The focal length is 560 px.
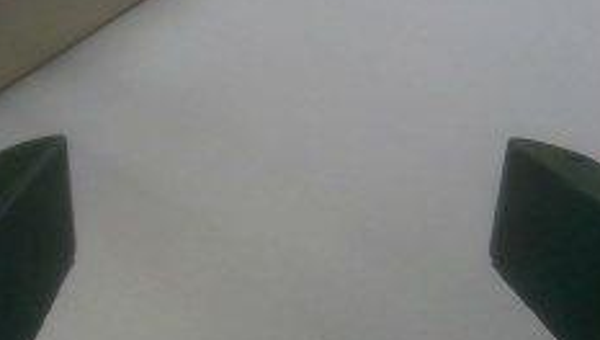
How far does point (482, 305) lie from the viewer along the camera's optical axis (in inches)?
9.99

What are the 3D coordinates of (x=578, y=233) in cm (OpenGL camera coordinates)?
(3.9, -0.9, -8.5)

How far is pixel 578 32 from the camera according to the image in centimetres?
38.7

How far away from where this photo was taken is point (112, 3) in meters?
0.44

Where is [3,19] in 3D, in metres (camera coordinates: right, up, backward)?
(-0.209, 0.106, -0.366)

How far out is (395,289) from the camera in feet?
0.85

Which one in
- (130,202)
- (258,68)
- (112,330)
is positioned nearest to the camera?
(112,330)

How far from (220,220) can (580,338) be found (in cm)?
22.3

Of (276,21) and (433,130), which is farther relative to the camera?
(276,21)

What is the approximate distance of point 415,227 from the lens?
284 mm

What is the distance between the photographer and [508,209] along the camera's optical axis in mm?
98

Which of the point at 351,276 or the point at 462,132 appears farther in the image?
the point at 462,132

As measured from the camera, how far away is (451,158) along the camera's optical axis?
315 mm

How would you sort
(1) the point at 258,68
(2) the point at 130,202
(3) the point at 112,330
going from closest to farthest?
(3) the point at 112,330
(2) the point at 130,202
(1) the point at 258,68

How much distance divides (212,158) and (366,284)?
0.386 feet

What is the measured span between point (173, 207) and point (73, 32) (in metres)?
0.21

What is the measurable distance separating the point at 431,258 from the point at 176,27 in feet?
0.90

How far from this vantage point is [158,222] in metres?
0.29

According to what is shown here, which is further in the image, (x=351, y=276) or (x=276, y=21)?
(x=276, y=21)

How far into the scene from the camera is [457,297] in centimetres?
25.7

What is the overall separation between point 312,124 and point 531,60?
0.15 meters

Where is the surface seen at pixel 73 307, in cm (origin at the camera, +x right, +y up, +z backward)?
(-10.8, -6.6, -26.1)

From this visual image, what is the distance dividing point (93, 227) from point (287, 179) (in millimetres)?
108
